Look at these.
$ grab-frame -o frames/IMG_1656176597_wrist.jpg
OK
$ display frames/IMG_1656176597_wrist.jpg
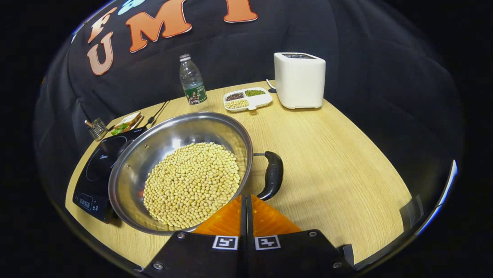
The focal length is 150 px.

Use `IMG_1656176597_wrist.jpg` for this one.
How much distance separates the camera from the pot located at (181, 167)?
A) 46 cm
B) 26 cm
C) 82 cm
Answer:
B
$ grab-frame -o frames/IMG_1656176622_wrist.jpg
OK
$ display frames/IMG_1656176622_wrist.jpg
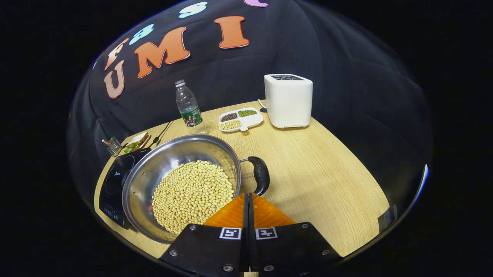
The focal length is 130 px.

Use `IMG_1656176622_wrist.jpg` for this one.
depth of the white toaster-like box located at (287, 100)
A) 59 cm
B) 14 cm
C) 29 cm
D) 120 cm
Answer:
C
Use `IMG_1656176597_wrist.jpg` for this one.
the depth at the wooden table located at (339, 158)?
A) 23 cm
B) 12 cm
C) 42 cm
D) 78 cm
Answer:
A
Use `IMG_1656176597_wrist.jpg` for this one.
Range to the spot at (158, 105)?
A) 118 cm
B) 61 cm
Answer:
B
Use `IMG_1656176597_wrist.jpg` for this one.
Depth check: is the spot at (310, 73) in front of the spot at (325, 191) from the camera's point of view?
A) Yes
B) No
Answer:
B
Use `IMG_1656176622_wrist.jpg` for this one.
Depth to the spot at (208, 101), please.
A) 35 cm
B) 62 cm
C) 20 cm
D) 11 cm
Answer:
B
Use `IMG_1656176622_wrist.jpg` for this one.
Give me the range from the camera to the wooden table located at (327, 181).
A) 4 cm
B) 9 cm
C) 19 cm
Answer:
C
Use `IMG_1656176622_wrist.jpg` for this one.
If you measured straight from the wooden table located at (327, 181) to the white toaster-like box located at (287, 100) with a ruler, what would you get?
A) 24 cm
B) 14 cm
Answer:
A
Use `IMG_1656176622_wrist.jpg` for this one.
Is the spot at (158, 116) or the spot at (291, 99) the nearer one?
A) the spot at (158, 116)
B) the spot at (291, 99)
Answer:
B
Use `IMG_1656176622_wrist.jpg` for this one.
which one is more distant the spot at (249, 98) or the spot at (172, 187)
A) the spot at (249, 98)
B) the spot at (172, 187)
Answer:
A
